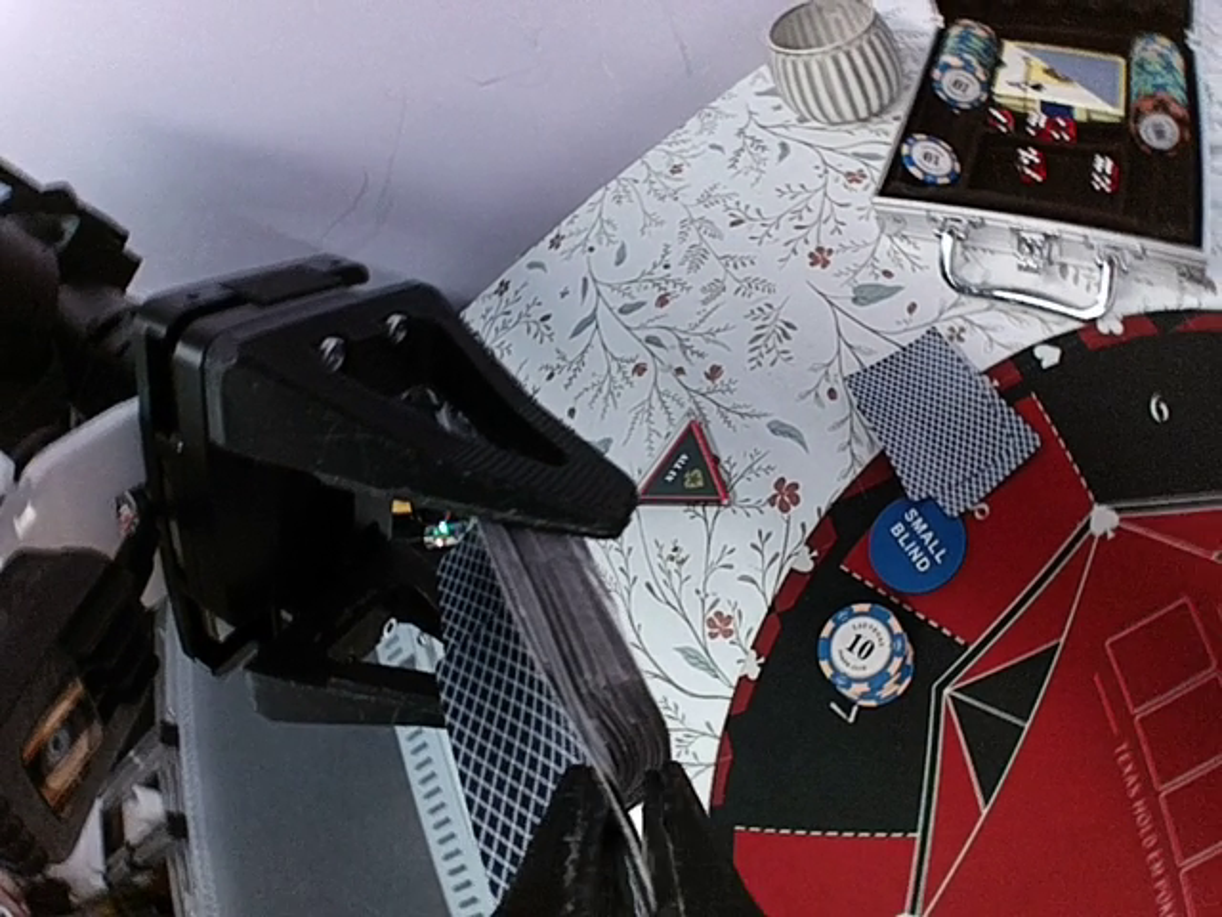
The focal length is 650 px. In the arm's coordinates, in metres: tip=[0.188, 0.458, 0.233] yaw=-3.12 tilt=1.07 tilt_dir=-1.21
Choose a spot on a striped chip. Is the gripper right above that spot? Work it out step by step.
Striped chip: at (865, 652)
Spot straight below the gripper: (875, 774)
Offset right in the picture ~ 0.006 m
Offset up in the picture ~ 0.055 m
Picture right, in the arm's axes = (cos(yaw), sin(yaw)) = (cos(-3.12), sin(-3.12)) = (-1.000, -0.022)
Picture up, in the arm's axes = (-sin(yaw), cos(yaw)) = (0.022, -1.000)
Move = offset right * picture right + offset up * picture up = 0.006 * (-1.000, -0.022) + 0.055 * (0.022, -1.000) = (-0.005, -0.055) m
Goal = tip + move = (0.188, 0.458) + (-0.005, -0.055) = (0.183, 0.403) m
Length of the move = sqrt((-0.005)**2 + (-0.055)**2) = 0.055 m
Lined up (within 0.02 m)? 0.055 >= 0.02, so no
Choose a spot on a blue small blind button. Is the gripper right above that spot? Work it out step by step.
Blue small blind button: at (917, 545)
Spot straight below the gripper: (875, 774)
Offset right in the picture ~ 0.037 m
Offset up in the picture ~ 0.103 m
Picture right, in the arm's axes = (cos(yaw), sin(yaw)) = (cos(-3.12), sin(-3.12)) = (-1.000, -0.022)
Picture up, in the arm's axes = (-sin(yaw), cos(yaw)) = (0.022, -1.000)
Move = offset right * picture right + offset up * picture up = 0.037 * (-1.000, -0.022) + 0.103 * (0.022, -1.000) = (-0.035, -0.104) m
Goal = tip + move = (0.188, 0.458) + (-0.035, -0.104) = (0.153, 0.354) m
Length of the move = sqrt((-0.035)**2 + (-0.104)**2) = 0.110 m
Lined up (within 0.02 m)? 0.110 >= 0.02, so no
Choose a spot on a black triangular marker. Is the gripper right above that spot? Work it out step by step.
Black triangular marker: at (684, 467)
Spot straight below the gripper: (875, 774)
Offset right in the picture ~ -0.084 m
Offset up in the picture ~ 0.184 m
Picture right, in the arm's axes = (cos(yaw), sin(yaw)) = (cos(-3.12), sin(-3.12)) = (-1.000, -0.022)
Picture up, in the arm's axes = (-sin(yaw), cos(yaw)) = (0.022, -1.000)
Move = offset right * picture right + offset up * picture up = -0.084 * (-1.000, -0.022) + 0.184 * (0.022, -1.000) = (0.088, -0.182) m
Goal = tip + move = (0.188, 0.458) + (0.088, -0.182) = (0.276, 0.276) m
Length of the move = sqrt(0.088**2 + (-0.182)**2) = 0.202 m
Lined up (within 0.02 m)? 0.202 >= 0.02, so no
